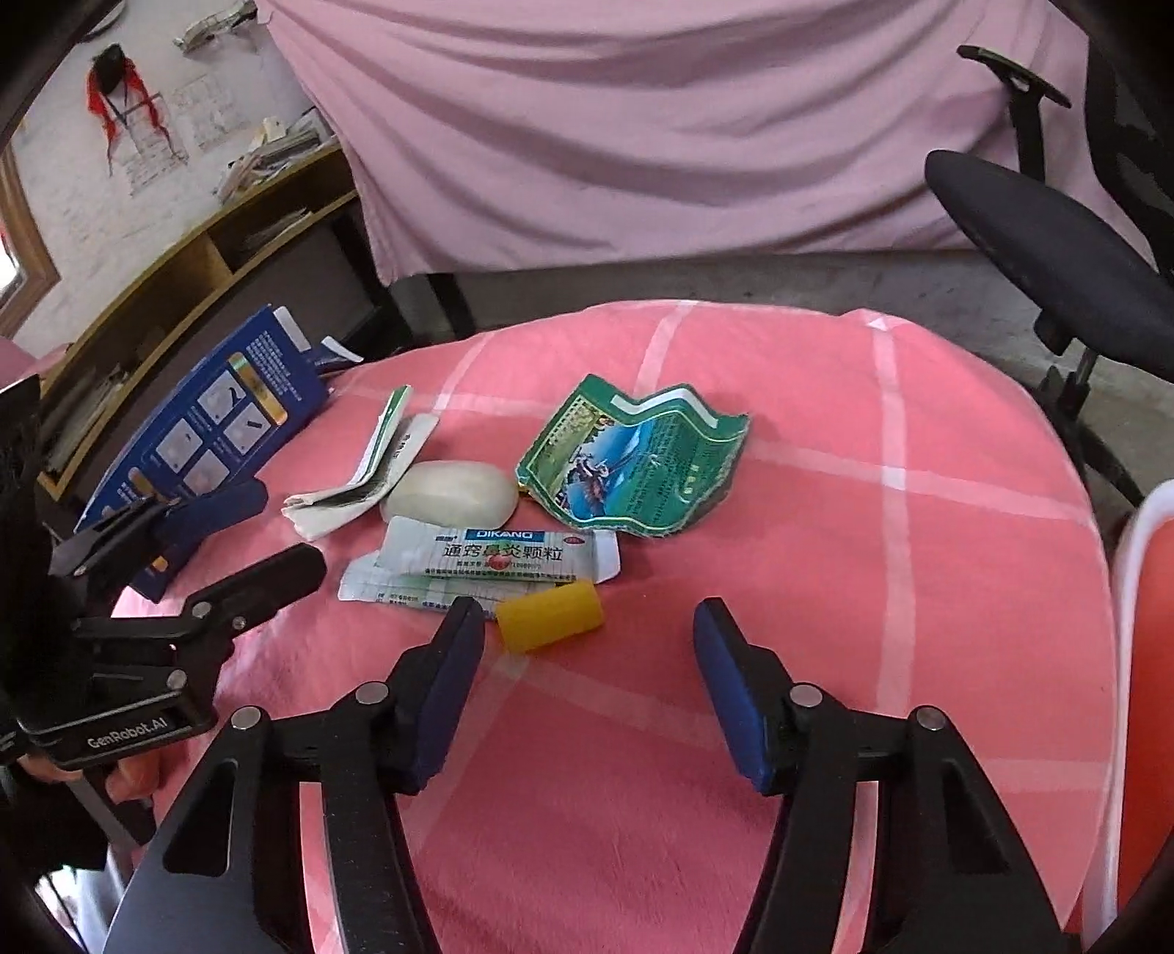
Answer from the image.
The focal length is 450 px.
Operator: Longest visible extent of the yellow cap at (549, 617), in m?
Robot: close to 0.030 m
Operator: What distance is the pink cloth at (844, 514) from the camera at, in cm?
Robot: The camera is 12.9 cm from the pink cloth at (844, 514).
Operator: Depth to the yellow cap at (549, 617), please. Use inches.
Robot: The camera is 4.8 in from the yellow cap at (549, 617).
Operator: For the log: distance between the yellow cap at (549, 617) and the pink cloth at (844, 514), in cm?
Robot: Around 9.9 cm.
